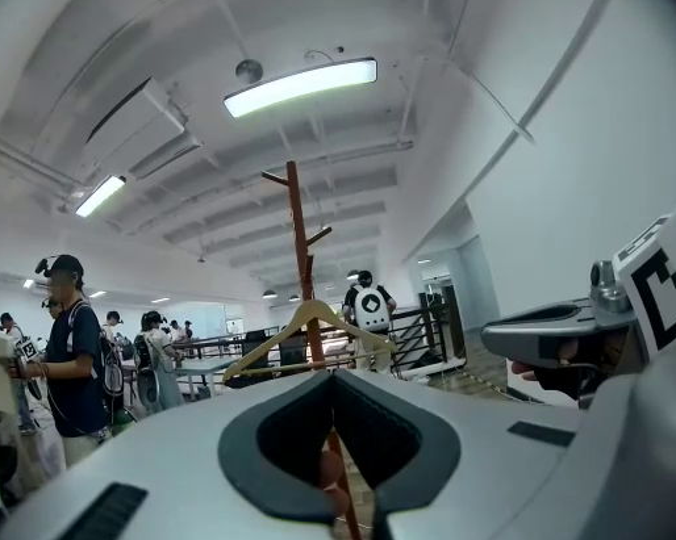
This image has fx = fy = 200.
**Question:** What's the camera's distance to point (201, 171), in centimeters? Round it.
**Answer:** 230 cm

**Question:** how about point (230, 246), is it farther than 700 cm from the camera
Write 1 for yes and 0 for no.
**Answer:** 0

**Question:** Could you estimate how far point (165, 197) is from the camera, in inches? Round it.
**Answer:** 96 in

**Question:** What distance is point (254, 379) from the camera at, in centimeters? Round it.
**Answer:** 246 cm

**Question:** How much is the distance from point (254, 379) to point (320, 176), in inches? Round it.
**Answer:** 135 in

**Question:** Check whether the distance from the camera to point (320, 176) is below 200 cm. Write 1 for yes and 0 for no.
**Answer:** 0

